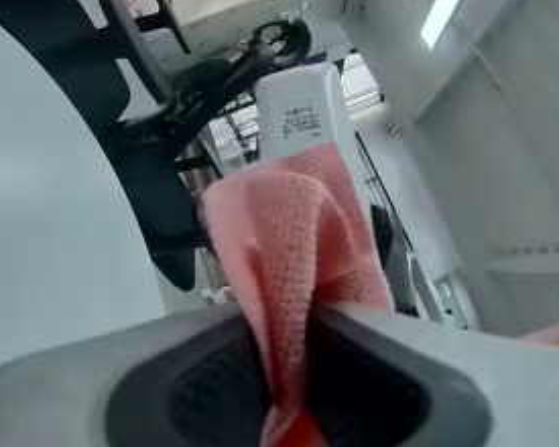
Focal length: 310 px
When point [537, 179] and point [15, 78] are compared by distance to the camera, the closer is point [15, 78].
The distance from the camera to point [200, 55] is 3.10 m.
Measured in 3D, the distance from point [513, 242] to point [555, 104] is 1.67 m.
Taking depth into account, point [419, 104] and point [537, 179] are 1.70 m apart.
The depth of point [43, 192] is 0.25 m.
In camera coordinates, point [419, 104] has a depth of 3.34 m.
